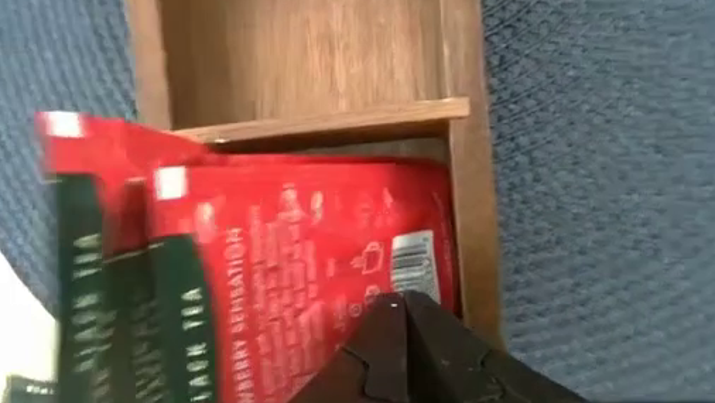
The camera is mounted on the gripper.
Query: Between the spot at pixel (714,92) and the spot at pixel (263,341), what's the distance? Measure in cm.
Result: 13.8
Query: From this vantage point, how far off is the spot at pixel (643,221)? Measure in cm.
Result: 13.2
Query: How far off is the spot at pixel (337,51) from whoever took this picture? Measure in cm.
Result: 13.5
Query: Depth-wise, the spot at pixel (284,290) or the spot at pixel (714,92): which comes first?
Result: spot at pixel (284,290)
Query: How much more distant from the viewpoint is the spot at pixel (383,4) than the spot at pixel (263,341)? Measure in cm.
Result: 4.0
